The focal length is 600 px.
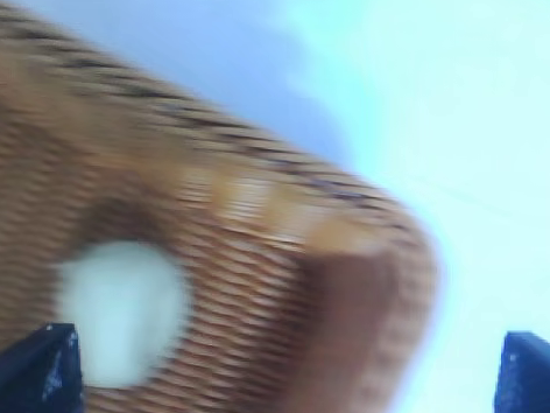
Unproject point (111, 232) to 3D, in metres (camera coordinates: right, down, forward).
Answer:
(-0.076, 0.012, 0.280)

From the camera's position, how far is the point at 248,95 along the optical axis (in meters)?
0.297

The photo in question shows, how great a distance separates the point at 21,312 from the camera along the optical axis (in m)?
0.278

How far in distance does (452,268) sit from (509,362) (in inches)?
6.79

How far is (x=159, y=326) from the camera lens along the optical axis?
0.896 feet

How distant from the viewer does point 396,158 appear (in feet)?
0.953

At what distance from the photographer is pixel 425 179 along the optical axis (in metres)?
0.288

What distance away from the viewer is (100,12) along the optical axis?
0.991 feet

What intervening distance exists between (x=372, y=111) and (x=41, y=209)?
164 millimetres

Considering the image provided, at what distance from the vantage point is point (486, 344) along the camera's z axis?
279 millimetres

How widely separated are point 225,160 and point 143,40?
10.8 cm

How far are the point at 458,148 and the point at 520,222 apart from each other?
46mm

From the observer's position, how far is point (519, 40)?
29.5 cm

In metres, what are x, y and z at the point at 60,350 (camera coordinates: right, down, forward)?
(-0.039, 0.026, 0.109)

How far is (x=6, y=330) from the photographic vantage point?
277 mm

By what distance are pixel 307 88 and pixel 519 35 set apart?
0.353 feet

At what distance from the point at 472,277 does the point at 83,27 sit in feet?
0.739

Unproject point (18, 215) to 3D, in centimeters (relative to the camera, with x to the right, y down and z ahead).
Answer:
(-11.9, 0.4, 28.2)
